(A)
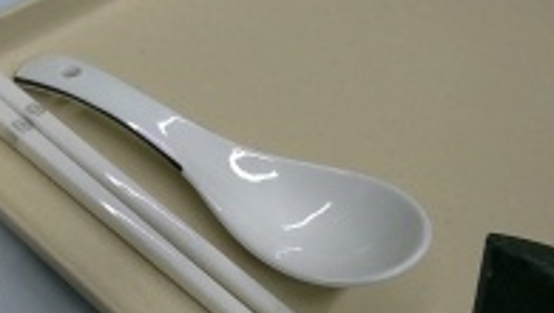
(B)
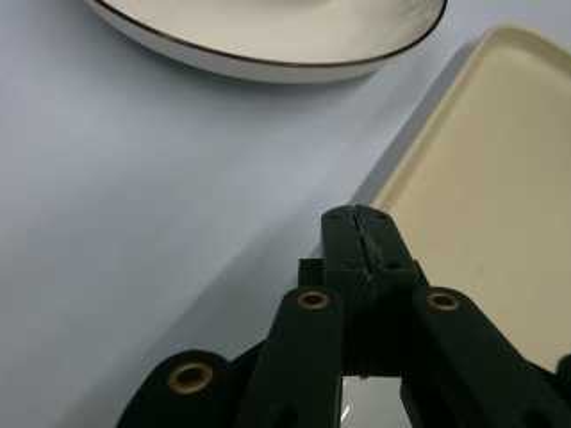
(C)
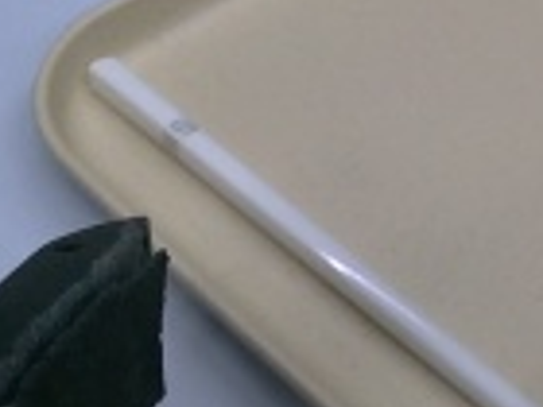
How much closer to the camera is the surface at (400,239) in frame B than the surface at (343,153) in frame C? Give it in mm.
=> 109 mm
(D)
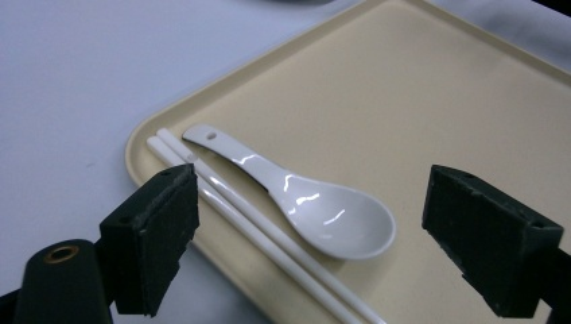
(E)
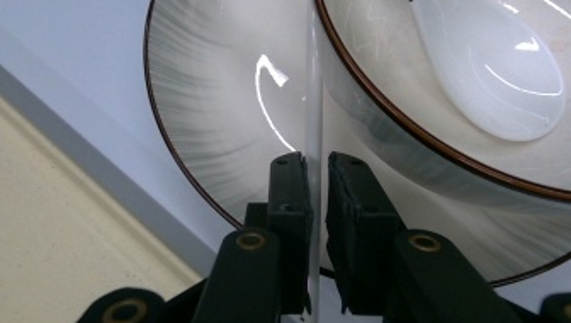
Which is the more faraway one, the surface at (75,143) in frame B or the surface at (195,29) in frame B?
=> the surface at (195,29) in frame B
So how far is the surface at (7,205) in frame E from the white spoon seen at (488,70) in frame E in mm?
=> 198 mm
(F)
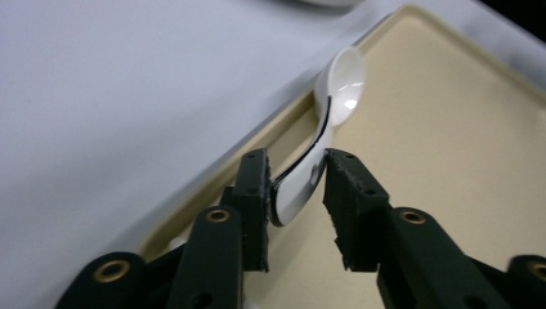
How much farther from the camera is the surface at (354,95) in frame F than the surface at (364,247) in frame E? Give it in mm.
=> 99 mm
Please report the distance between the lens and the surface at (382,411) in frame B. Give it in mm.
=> 108 mm
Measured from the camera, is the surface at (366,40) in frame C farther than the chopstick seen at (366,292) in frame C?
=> yes
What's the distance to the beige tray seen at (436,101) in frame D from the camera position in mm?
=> 256 mm
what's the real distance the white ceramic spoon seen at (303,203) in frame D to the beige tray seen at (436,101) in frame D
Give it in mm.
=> 171 mm
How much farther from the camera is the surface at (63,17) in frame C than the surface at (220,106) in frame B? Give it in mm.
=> 75 mm
